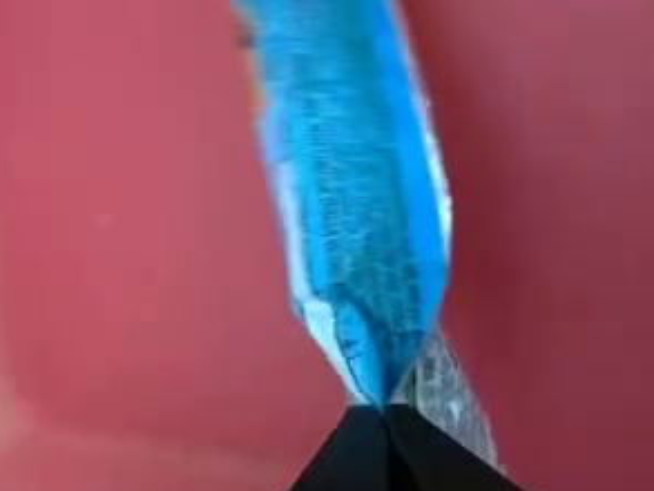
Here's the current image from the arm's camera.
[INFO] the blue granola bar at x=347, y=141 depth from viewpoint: 11.5 centimetres
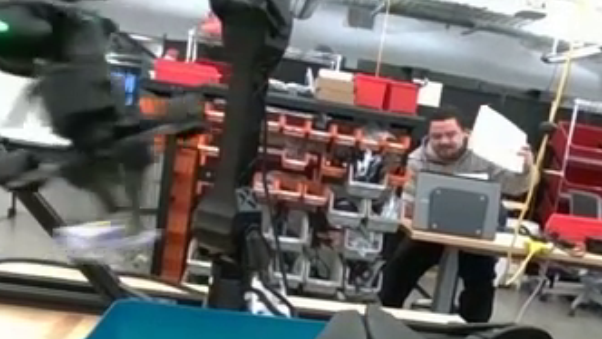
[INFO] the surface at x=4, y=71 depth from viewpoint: 46.9 centimetres
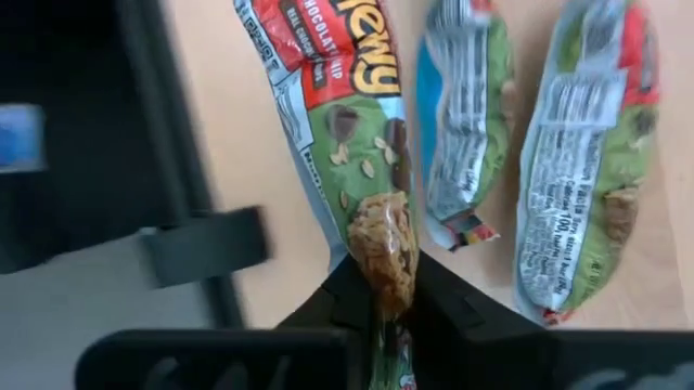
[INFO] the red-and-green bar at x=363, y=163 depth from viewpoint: 7.7 centimetres
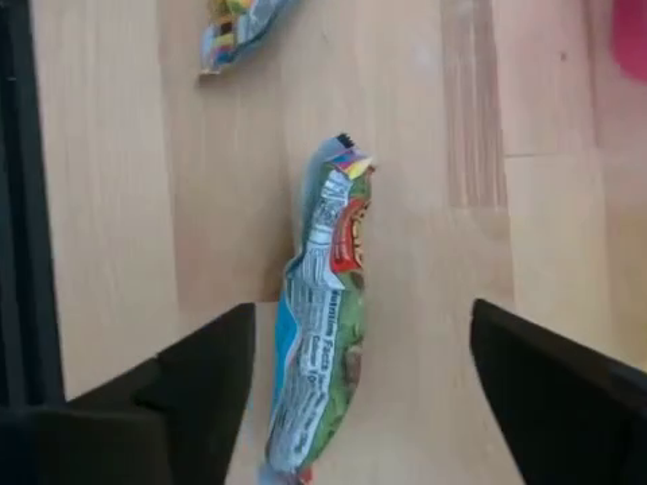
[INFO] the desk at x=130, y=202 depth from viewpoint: 16.5 centimetres
